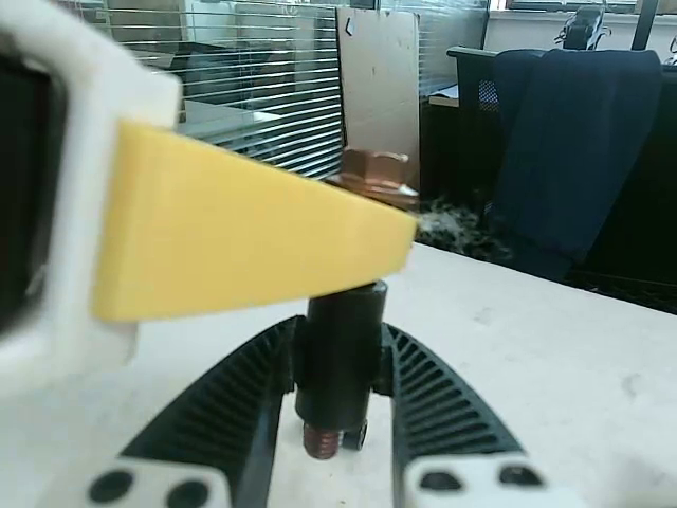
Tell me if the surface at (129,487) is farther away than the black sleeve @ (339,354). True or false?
false
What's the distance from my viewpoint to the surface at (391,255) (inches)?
4.3 inches from the camera.
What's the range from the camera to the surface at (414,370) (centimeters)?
Approximately 11.2 centimeters.
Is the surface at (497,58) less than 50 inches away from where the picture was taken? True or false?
true
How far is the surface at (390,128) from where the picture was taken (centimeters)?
I'd estimate 181.5 centimeters.
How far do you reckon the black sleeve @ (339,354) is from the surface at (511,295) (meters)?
Looks like 0.330 meters.
